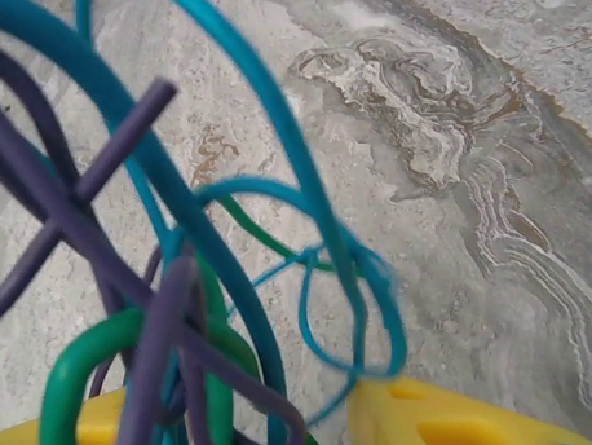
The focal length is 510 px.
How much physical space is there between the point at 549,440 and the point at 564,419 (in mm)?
70

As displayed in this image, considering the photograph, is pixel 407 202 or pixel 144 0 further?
pixel 144 0

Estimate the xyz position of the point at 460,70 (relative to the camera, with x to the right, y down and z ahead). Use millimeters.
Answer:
(65, -61, 202)

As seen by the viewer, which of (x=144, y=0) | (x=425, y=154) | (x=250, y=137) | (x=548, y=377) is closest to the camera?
(x=548, y=377)

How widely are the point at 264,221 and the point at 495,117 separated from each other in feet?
0.300

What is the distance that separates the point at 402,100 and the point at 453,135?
0.092 ft

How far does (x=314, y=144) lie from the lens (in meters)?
0.201

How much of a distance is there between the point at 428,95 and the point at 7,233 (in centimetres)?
19.2

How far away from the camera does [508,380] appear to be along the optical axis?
0.134m

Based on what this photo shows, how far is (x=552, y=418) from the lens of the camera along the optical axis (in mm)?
127

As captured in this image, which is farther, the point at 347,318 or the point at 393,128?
the point at 393,128

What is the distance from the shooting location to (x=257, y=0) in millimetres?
276

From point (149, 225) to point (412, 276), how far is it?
0.344 ft

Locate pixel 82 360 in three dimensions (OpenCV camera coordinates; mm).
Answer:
(-21, 14, 49)

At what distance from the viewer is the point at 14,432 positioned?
0.225ft

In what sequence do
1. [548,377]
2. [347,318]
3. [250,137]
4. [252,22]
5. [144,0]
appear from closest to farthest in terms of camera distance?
[548,377] → [347,318] → [250,137] → [252,22] → [144,0]

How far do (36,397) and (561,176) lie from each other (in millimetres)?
188

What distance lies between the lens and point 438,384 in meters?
0.138

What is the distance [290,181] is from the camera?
0.194 meters

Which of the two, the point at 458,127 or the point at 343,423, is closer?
the point at 343,423

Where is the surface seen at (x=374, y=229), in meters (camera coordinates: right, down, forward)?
(0.026, 0.002, 0.171)

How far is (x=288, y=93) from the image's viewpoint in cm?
22.3

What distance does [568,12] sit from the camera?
20.4cm
